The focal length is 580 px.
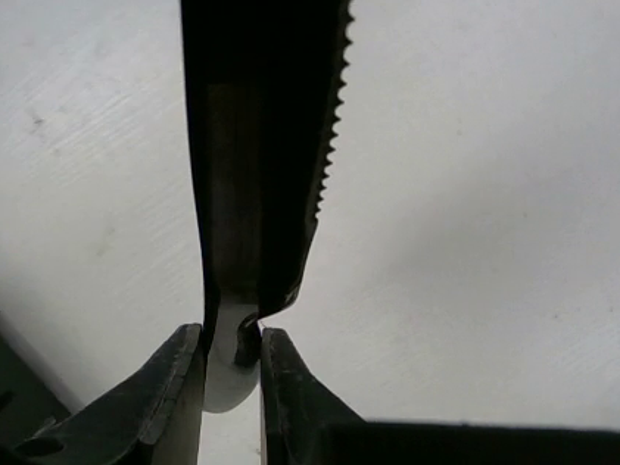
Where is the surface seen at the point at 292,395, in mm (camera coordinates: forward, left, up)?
(95, 3, -27)

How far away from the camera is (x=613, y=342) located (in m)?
0.40

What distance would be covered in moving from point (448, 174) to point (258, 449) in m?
0.23

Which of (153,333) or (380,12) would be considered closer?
(380,12)

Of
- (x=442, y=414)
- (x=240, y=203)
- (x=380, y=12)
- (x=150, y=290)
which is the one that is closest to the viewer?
(x=240, y=203)

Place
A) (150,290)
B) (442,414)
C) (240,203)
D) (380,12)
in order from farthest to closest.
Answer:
(442,414)
(150,290)
(380,12)
(240,203)

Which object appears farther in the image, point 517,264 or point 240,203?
point 517,264

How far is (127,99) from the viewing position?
1.142ft

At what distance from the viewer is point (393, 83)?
0.35 m

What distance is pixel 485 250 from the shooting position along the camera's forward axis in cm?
38.0

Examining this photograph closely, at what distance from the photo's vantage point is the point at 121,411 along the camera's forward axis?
8.5cm

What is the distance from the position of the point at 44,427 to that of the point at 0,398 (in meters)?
0.04

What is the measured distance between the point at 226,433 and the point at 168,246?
0.14m

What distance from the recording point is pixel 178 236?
36.7 centimetres

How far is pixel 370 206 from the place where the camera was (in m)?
0.37

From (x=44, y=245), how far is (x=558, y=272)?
1.097 feet

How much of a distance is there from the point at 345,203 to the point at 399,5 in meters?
0.12

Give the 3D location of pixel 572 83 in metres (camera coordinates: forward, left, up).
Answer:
(0.361, -0.153, 0.087)

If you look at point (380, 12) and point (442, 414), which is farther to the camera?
point (442, 414)

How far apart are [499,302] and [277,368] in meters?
0.31

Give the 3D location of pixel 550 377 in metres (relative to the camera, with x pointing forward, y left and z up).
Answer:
(0.400, -0.162, -0.099)

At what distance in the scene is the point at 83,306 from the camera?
14.70 inches

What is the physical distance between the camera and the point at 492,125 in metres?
0.36
